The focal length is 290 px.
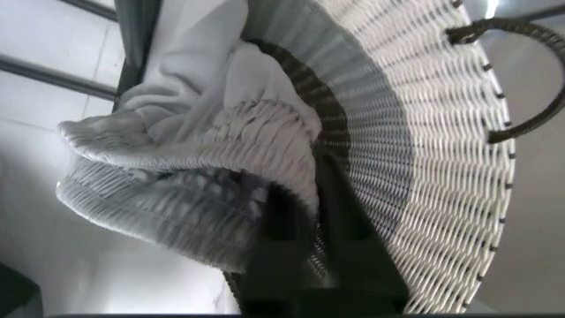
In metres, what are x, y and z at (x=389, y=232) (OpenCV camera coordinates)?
(0.187, 0.129, 0.486)

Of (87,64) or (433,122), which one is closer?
(433,122)

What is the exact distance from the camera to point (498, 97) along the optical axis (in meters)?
0.307

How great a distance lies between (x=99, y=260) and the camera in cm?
55.1

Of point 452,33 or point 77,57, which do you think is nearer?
point 452,33

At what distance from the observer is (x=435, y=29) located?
11.63 inches

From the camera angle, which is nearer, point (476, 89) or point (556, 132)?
point (476, 89)

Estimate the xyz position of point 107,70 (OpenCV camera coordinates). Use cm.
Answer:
(-32.6, -16.4, 52.9)

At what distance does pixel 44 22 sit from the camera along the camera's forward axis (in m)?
0.483

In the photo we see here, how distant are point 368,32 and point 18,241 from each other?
67.0 centimetres

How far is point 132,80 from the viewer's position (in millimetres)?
534

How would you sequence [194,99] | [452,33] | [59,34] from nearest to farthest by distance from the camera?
[194,99] < [452,33] < [59,34]

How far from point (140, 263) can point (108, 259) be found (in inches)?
2.42

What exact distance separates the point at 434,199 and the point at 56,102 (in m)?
0.662

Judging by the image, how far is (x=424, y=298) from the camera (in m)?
0.406

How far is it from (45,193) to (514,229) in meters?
1.091

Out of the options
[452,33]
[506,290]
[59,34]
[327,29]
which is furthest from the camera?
[506,290]

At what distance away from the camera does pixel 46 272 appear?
0.516 metres

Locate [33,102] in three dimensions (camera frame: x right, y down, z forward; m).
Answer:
(-0.433, -0.095, 0.491)

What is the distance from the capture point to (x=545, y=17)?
79.6cm

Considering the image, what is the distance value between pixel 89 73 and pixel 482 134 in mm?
637

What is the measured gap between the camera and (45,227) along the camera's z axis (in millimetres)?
511

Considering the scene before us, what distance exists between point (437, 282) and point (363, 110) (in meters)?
0.293
